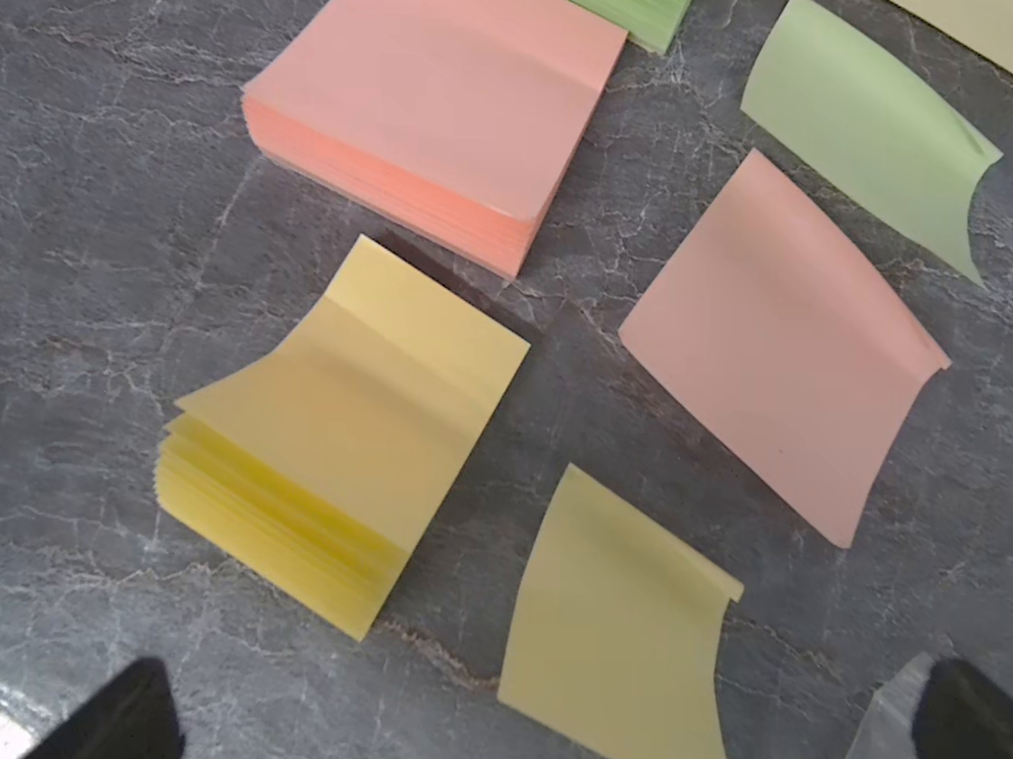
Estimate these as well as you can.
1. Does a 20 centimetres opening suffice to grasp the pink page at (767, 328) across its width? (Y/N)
Y
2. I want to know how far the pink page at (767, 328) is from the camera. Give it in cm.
21 centimetres
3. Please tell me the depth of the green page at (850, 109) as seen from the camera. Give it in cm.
23 centimetres
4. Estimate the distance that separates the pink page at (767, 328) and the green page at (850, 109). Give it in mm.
71 millimetres
